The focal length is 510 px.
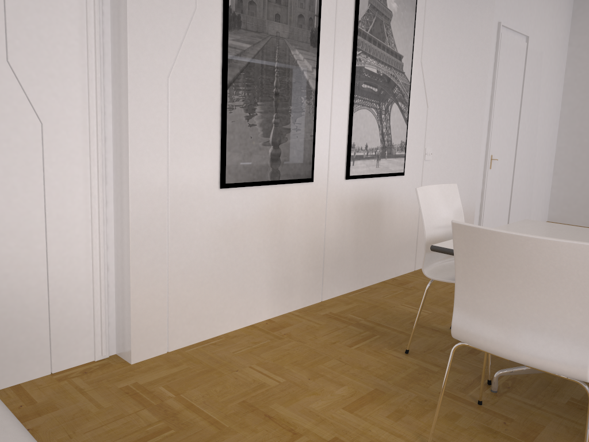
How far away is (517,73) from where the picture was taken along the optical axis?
6037 mm

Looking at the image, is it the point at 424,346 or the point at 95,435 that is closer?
the point at 95,435

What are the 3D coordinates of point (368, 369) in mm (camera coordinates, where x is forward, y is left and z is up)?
(2664, -386, -833)

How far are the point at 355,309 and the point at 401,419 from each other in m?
1.36

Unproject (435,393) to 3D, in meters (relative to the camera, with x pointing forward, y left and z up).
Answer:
(2.45, -0.68, -0.88)

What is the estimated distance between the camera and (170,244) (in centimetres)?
269

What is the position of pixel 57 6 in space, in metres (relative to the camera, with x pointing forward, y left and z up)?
(2.28, 1.06, 0.91)

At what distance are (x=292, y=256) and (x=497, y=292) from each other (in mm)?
1773

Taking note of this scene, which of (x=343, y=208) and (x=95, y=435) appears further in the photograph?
(x=343, y=208)

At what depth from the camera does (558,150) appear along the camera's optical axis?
7482mm

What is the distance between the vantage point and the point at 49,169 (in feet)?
7.71

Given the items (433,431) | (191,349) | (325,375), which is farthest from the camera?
(191,349)

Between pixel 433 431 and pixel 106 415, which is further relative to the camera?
pixel 106 415

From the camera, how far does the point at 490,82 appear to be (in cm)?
560

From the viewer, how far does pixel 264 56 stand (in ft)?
9.70

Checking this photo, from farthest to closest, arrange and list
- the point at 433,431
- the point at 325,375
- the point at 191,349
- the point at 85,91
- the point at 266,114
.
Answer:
the point at 266,114 > the point at 191,349 > the point at 325,375 > the point at 85,91 > the point at 433,431

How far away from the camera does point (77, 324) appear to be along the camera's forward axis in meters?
2.55

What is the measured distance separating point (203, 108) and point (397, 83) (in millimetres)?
1844

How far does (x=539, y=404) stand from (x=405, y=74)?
2595mm

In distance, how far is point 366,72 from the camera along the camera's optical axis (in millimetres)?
3665

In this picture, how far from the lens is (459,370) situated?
269 centimetres

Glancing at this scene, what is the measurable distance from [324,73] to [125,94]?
143 cm

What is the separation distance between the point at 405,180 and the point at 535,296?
8.76ft
